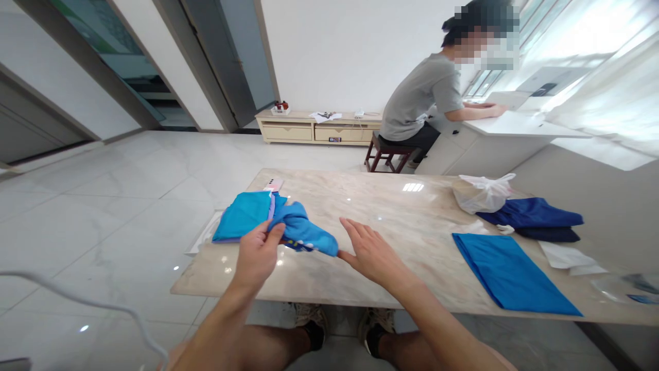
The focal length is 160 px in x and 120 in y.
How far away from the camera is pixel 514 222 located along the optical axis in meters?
0.588

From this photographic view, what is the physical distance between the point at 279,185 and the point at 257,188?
0.103 metres

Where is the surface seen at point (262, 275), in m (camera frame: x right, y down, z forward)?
(-0.095, 0.176, 0.237)

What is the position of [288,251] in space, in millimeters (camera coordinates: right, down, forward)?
(-125, 282, 519)

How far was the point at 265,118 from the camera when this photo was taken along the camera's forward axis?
1.848 metres

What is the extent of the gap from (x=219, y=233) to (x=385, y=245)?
50.9 centimetres

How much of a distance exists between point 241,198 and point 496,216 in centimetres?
99.8

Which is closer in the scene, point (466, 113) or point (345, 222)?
point (345, 222)

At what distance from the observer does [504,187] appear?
23.98 inches

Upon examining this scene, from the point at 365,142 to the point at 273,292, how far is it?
2.031 m

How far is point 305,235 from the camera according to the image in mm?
310

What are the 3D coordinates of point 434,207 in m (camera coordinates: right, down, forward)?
(0.458, 0.120, 0.681)

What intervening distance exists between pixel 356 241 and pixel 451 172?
1.069m

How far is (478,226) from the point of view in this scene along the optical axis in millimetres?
609

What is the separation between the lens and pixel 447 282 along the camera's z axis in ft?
1.472

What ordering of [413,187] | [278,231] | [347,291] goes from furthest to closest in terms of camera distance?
1. [413,187]
2. [347,291]
3. [278,231]

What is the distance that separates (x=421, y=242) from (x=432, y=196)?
0.320 metres

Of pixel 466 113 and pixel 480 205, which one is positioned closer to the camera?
pixel 480 205

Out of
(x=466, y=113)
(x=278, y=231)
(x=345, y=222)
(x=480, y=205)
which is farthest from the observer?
(x=466, y=113)

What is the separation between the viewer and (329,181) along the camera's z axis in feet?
2.683

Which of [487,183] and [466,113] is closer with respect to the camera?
[487,183]

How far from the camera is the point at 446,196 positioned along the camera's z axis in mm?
739

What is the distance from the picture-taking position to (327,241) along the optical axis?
0.336 metres
